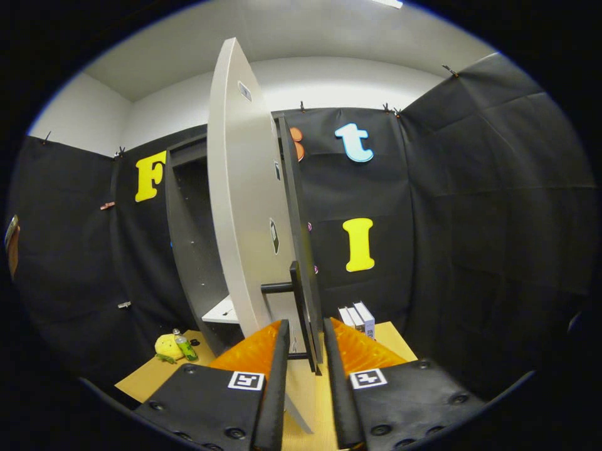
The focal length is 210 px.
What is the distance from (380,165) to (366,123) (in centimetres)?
32.2

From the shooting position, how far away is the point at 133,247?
35.02 inches

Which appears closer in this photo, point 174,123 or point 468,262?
point 468,262

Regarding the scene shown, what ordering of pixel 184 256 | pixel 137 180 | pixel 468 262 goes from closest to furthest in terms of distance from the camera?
pixel 184 256 → pixel 468 262 → pixel 137 180

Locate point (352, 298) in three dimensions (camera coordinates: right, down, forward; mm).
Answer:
(281, 454, 1028)

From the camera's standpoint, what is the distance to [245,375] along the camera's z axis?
63mm

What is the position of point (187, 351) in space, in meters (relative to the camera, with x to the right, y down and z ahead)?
(-0.470, 0.582, 0.587)

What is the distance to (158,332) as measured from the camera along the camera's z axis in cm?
85.9

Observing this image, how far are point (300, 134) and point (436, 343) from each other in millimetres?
1555

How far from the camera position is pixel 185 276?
52.5cm

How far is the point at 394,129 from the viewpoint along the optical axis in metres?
1.039

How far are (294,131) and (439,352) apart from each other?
5.403ft

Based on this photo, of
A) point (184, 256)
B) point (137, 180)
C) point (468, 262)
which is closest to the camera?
point (184, 256)

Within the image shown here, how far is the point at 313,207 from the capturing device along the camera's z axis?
1.007 meters

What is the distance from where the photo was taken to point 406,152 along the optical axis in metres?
1.047

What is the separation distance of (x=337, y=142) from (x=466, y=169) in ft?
2.203

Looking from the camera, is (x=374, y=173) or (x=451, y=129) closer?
(x=451, y=129)

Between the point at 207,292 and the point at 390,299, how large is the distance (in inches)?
37.97

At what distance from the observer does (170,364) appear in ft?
1.745

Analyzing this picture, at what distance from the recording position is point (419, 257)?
1002mm

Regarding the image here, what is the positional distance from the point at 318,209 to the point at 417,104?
90.7 centimetres

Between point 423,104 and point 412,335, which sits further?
point 412,335

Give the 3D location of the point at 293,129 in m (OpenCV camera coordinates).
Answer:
(-0.045, -0.601, 1.005)
